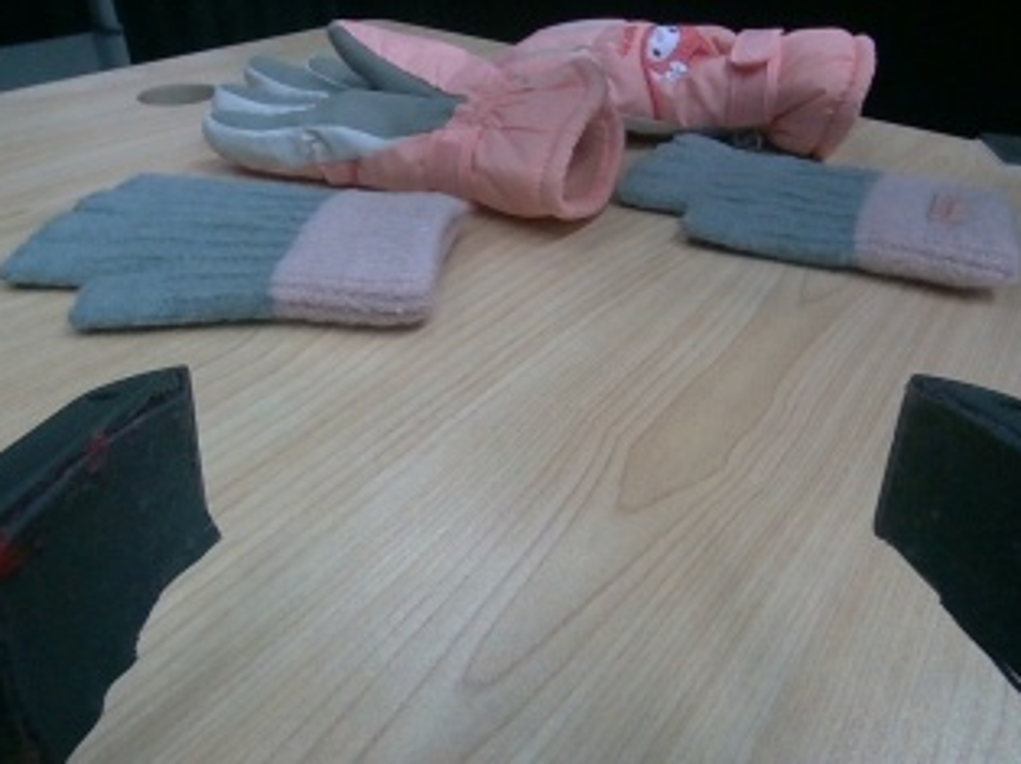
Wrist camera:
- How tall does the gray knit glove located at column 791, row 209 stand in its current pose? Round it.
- It's 0.02 m tall.
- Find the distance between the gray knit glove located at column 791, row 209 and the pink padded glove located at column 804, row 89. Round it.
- ~0.10 m
